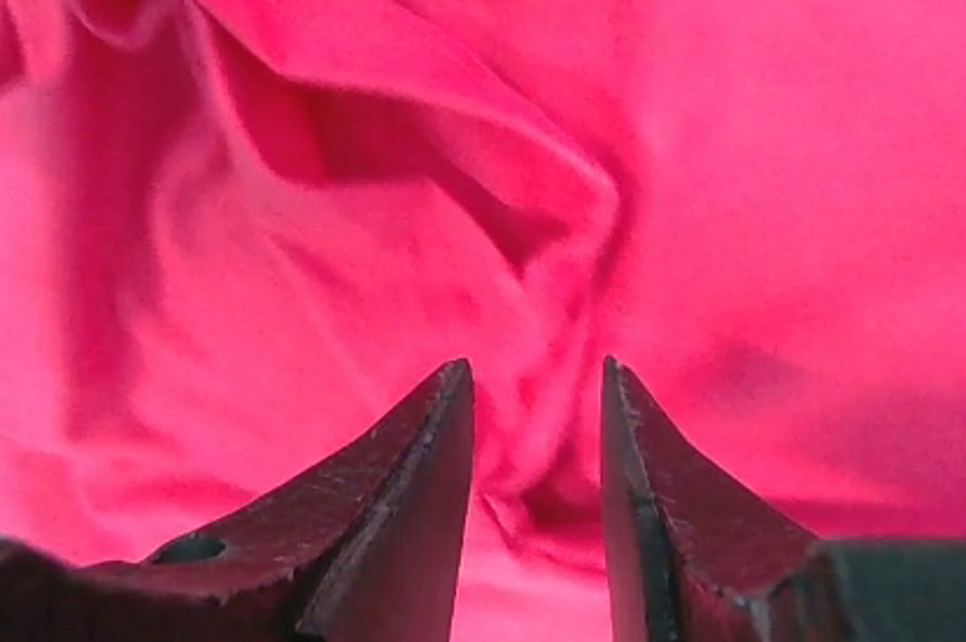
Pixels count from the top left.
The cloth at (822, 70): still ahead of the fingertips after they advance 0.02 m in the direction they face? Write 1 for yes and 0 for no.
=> 1
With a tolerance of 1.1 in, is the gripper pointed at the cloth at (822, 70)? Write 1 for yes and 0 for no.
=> 0
